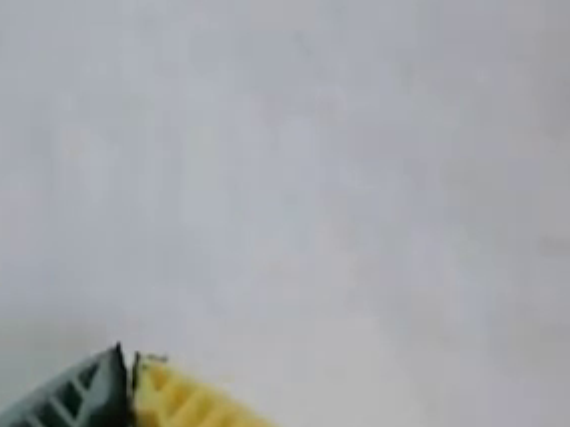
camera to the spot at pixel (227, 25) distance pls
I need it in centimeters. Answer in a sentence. The spot at pixel (227, 25) has a depth from the camera of 15.6 centimeters.
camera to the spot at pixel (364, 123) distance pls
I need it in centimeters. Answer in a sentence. The spot at pixel (364, 123) has a depth from the camera of 15.4 centimeters.
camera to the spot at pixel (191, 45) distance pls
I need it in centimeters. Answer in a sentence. The spot at pixel (191, 45) has a depth from the camera of 15.5 centimeters.
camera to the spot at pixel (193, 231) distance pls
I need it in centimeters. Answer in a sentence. The spot at pixel (193, 231) has a depth from the camera of 15.0 centimeters.
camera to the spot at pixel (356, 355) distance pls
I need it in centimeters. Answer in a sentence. The spot at pixel (356, 355) has a depth from the camera of 14.8 centimeters.
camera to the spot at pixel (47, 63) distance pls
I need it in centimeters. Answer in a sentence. The spot at pixel (47, 63) has a depth from the camera of 15.5 centimeters.
